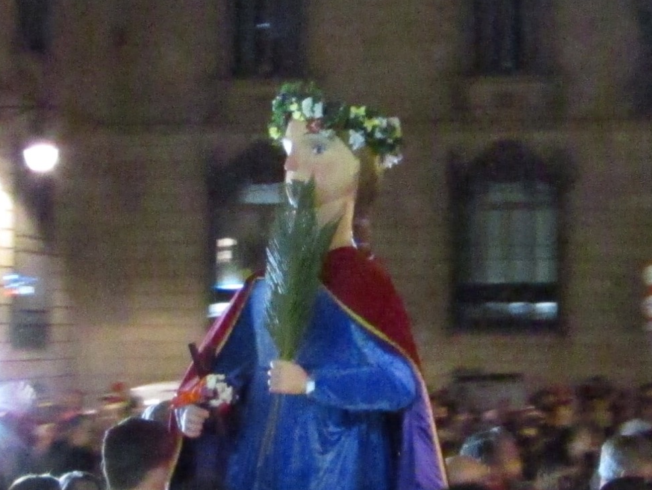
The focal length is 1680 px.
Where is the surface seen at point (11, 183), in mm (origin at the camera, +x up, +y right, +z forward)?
(821, -4182, 22180)

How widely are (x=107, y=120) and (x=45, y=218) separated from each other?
2331 mm

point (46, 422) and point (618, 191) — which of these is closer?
point (46, 422)

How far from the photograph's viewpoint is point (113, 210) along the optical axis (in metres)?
25.4

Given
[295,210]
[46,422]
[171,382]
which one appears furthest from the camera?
[171,382]

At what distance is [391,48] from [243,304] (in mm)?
17795

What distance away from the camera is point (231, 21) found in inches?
994

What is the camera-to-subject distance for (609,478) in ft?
23.0

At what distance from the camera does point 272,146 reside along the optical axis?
24154mm

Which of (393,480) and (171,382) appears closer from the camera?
(393,480)

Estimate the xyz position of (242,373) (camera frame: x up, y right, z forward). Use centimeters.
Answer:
(-56, -36, 733)

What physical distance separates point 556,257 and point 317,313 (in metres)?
17.7

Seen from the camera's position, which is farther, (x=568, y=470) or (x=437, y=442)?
(x=568, y=470)

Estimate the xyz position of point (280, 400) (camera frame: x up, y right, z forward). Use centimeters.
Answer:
(-66, -19, 710)

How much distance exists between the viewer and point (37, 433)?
10269 mm

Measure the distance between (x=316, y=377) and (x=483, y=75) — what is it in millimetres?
18148

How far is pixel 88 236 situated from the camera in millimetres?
24888

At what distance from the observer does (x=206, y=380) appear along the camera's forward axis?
700 centimetres

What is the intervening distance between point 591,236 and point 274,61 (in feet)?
17.7

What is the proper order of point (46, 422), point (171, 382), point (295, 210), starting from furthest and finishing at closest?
1. point (171, 382)
2. point (46, 422)
3. point (295, 210)

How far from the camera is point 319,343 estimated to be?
7.01 metres

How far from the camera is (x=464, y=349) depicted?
2444 cm

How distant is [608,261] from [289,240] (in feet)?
59.2
